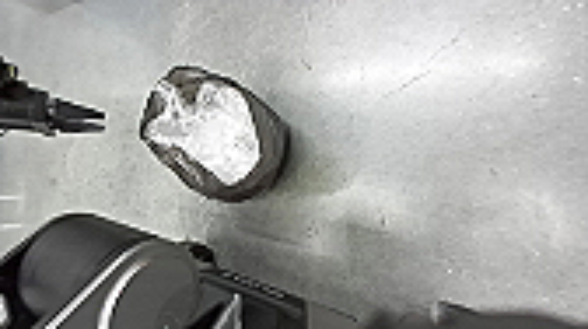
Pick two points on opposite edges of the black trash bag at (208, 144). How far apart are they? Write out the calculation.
Real span ≈ 20.9 cm
Edge pixels: (185, 179), (243, 91)
Apparent span = √((243 - 185)² + (179 - 91)²) = 105 px
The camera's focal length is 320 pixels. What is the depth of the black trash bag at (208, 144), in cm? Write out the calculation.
Depth = focal length · real span / apparent span = 320 · 20.9 / 105 = 63.7 cm
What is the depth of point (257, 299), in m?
0.561
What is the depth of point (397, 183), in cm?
65.2
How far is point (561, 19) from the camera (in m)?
0.542
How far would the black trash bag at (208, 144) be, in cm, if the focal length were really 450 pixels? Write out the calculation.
Depth = focal length · real span / apparent span = 450 · 20.9 / 105 = 89.6 cm
